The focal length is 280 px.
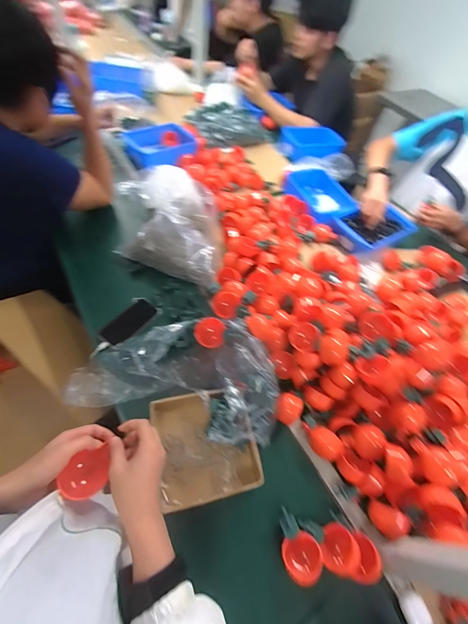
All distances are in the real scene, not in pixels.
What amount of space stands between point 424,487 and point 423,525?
6.8 cm

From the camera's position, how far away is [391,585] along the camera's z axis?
18.71 inches

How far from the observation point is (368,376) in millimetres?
561

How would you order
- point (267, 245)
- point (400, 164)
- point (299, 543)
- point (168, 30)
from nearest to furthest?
1. point (299, 543)
2. point (267, 245)
3. point (400, 164)
4. point (168, 30)

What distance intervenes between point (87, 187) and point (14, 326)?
18.17 inches

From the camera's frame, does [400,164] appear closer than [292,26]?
Yes

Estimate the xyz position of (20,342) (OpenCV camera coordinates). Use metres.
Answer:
(-0.638, 0.092, 0.841)

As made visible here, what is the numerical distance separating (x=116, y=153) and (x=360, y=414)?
1.22 metres

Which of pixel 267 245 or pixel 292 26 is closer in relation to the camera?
pixel 267 245

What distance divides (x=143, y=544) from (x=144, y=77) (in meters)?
1.68

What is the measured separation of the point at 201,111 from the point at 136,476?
1405mm

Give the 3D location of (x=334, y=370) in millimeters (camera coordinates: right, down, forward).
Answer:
(218, 128, 610)

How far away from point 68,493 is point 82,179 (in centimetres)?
77.8

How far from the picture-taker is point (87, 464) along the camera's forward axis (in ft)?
1.30

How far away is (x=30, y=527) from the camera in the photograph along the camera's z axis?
0.27 meters

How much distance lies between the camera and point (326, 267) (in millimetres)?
878

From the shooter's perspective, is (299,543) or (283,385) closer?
(299,543)

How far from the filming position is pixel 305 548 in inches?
18.86

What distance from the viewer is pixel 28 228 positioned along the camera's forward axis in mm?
993

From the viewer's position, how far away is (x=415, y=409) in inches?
22.96

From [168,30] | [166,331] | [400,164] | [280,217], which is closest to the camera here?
[166,331]

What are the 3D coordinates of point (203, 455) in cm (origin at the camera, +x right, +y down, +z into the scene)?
(-6.0, 28.0, 55.1)

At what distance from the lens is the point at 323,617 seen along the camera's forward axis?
1.476 feet
